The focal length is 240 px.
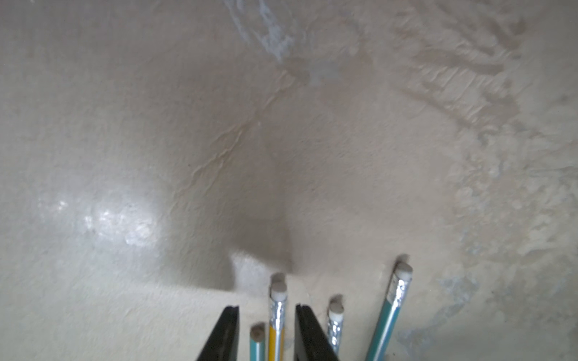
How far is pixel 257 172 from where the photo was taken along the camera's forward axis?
8.8 centimetres

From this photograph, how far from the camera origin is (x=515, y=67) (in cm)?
10.3

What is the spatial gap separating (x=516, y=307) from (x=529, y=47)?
13.8 centimetres

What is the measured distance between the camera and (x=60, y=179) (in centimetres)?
7.2

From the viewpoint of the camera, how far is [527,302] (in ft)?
0.516

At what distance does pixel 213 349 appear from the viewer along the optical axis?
0.069 m

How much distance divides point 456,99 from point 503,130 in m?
0.030

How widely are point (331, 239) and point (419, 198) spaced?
4.2cm

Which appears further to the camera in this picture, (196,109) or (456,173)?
(456,173)

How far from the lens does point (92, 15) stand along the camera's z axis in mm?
62

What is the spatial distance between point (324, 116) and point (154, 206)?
0.220ft

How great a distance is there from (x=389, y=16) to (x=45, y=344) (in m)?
0.170

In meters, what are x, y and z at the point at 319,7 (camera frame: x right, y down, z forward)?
(0.009, -0.051, 0.077)

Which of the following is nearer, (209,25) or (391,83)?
(209,25)

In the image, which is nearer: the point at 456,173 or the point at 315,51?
the point at 315,51

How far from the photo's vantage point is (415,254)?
0.121 metres

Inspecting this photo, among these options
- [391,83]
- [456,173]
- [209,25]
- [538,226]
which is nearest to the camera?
[209,25]

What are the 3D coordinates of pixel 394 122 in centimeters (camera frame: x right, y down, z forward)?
(4.0, -2.1, 9.6)

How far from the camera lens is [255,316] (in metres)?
0.108

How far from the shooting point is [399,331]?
0.447 ft

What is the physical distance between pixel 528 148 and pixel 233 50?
134 millimetres

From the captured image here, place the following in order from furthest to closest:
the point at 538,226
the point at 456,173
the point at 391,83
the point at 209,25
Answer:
the point at 538,226 → the point at 456,173 → the point at 391,83 → the point at 209,25

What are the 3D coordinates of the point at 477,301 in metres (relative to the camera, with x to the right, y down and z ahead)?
(0.106, 0.064, 0.145)
